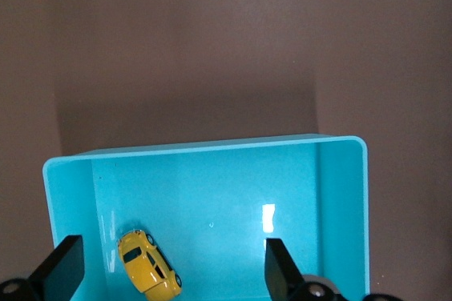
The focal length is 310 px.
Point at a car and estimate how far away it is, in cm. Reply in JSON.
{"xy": [150, 266], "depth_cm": 38.1}
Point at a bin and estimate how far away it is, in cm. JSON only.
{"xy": [284, 178], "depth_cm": 40.3}
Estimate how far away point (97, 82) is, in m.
0.396
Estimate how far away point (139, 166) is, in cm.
40.9
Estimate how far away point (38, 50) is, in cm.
39.4
